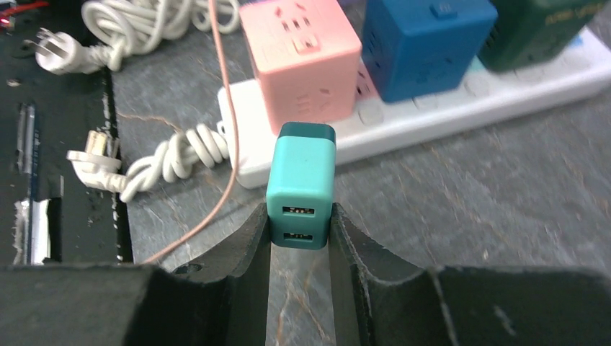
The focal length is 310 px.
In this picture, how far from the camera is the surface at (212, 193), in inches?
9.2 inches
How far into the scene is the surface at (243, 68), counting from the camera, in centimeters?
28.6 centimeters
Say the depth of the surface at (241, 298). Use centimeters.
7.0 centimeters
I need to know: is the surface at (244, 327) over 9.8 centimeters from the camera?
nope
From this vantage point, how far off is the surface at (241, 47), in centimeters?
29.9 centimeters
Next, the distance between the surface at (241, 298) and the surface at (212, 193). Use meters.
0.173 meters
